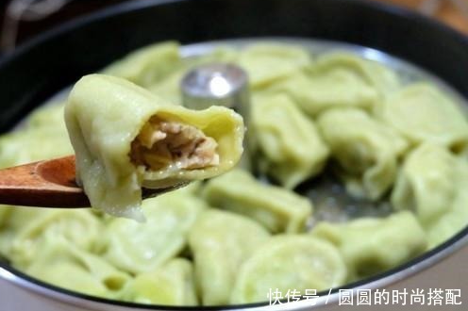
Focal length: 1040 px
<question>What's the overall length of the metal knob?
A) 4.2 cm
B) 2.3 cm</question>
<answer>A) 4.2 cm</answer>
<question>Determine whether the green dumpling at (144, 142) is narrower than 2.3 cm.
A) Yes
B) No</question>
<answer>B) No</answer>
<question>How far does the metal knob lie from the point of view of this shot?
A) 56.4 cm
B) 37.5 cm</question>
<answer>B) 37.5 cm</answer>
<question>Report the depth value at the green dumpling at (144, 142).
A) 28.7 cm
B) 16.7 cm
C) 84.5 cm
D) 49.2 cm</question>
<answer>A) 28.7 cm</answer>
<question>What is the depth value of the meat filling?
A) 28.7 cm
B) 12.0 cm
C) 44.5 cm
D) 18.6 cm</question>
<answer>A) 28.7 cm</answer>
